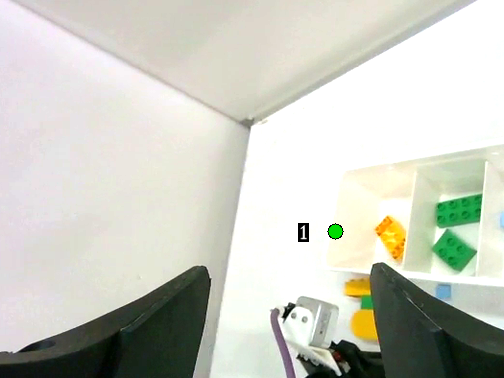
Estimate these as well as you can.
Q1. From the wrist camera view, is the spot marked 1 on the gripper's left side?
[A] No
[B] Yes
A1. [A] No

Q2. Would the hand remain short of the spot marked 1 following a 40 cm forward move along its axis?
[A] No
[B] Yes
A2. [A] No

